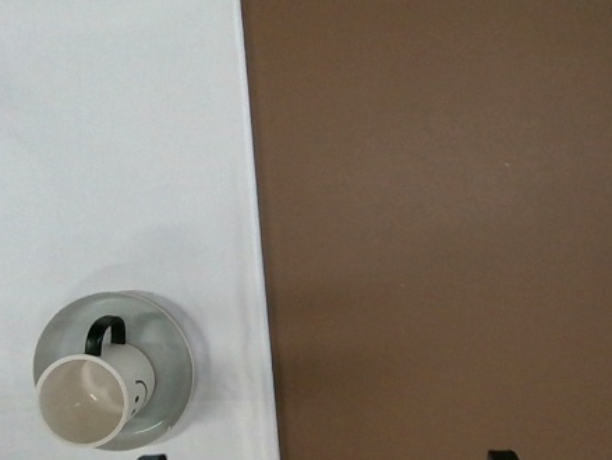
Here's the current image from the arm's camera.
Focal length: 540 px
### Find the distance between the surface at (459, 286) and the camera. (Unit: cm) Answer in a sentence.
In this image, the depth of the surface at (459, 286) is roughly 59.1 cm.

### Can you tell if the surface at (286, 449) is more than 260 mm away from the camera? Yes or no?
yes

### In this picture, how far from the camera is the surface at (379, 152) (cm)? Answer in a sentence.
From the lens, the surface at (379, 152) is about 60.2 cm away.

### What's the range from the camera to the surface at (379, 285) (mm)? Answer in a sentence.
The surface at (379, 285) lies at roughly 603 mm from the camera.

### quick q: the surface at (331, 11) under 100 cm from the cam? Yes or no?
yes

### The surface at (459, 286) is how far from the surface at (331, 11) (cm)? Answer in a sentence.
The real-world distance between the surface at (331, 11) and the surface at (459, 286) is approximately 33.5 cm.

